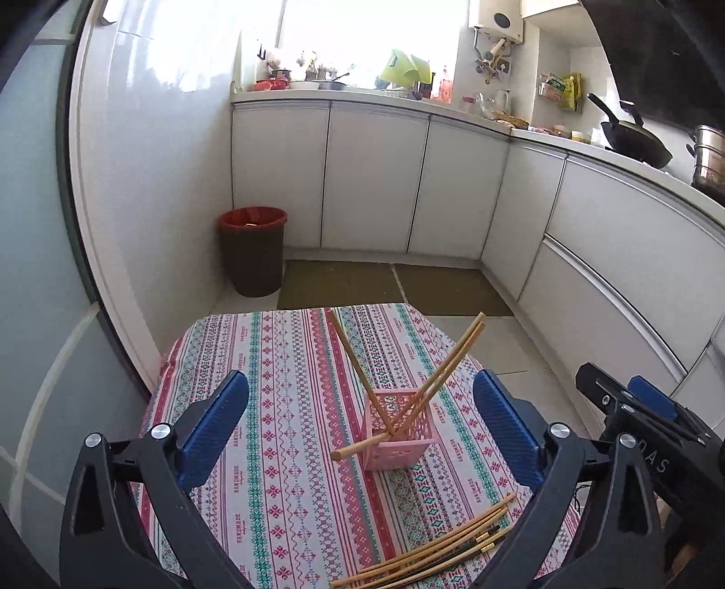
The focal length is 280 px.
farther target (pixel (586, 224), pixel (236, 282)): Pixel (236, 282).
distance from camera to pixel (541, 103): 105.4 centimeters.
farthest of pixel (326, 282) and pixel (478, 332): Pixel (326, 282).
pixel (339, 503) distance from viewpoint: 27.9 centimeters.
